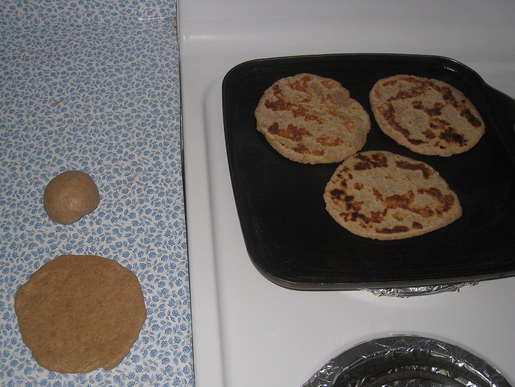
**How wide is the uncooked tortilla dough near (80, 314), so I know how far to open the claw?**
~0.115 metres.

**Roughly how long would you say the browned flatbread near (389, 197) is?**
~0.135 metres.

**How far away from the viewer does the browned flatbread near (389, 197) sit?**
~0.517 metres.

